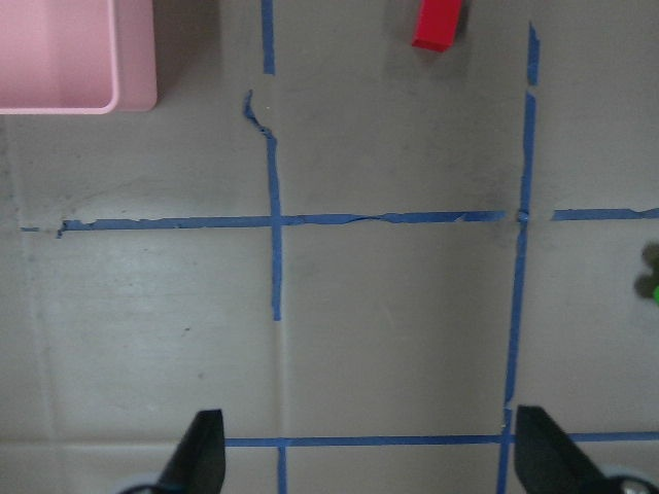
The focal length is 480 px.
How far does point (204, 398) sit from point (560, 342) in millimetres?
375

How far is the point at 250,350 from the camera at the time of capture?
49.5 cm

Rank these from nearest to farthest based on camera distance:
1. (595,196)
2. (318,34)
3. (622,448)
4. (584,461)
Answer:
1. (584,461)
2. (318,34)
3. (595,196)
4. (622,448)

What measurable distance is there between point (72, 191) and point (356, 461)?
403mm

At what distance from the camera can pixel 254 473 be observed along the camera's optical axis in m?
0.525

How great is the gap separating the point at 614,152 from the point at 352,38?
267mm

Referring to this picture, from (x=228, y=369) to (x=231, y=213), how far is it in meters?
0.165

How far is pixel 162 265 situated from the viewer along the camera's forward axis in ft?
1.565

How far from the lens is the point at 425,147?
1.477 feet

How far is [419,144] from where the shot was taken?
0.450 meters

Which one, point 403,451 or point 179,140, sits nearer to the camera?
point 179,140

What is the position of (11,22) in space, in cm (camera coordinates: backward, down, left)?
(-42.7, -20.3, 28.8)

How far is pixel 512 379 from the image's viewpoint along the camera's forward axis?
499 millimetres

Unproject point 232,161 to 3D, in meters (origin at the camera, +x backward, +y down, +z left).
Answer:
(-0.454, -0.082, 0.094)

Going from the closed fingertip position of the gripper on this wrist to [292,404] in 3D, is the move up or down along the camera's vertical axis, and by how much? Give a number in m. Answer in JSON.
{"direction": "down", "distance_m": 0.110}

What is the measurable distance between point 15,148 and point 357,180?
12.88 inches

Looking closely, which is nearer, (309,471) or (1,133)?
(1,133)

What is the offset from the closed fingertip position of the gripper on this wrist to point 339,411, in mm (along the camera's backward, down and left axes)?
(-348, 117, 4)

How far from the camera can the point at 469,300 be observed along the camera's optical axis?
48.1cm

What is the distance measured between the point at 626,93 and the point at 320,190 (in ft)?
0.970

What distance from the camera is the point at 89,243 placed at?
473mm

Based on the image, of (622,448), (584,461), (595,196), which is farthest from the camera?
(622,448)

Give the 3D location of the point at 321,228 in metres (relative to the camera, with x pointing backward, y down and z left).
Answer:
(-0.468, -0.018, 0.010)

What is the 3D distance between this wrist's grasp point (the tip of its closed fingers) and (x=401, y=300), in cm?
32.7

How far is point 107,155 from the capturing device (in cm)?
45.5

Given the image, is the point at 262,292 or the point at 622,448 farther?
the point at 622,448

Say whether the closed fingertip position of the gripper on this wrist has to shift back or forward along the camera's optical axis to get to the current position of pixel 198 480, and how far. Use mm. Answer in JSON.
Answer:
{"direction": "back", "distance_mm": 43}
